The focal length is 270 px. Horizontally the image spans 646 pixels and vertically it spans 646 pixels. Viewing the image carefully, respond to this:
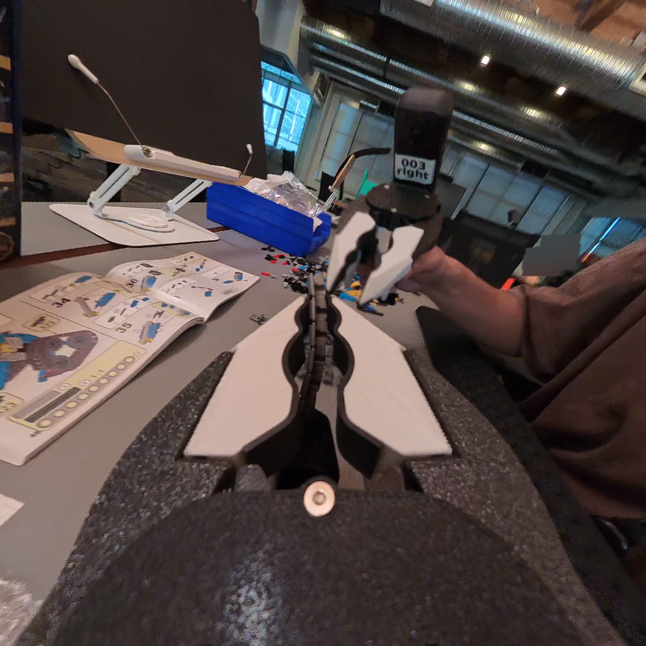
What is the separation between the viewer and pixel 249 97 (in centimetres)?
53.4

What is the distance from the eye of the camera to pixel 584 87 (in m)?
2.821

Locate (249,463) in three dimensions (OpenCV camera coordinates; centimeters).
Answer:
(-1.7, 3.3, 6.3)

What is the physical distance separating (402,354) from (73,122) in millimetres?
418

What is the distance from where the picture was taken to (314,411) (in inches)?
5.26

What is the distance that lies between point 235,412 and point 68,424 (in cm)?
17.2

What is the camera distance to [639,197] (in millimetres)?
4922

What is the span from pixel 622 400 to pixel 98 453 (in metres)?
0.454

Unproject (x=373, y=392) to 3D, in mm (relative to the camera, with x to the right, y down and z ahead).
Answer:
(15, 20, 79)

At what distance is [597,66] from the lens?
2.558 meters

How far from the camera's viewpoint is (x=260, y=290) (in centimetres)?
44.0

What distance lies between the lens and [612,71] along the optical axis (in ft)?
8.359

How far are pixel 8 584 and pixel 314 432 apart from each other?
0.404 ft

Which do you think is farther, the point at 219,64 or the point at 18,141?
the point at 219,64

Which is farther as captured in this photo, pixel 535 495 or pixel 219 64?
pixel 219 64

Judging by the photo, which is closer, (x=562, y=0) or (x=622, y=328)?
(x=622, y=328)

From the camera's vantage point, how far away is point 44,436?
160 mm
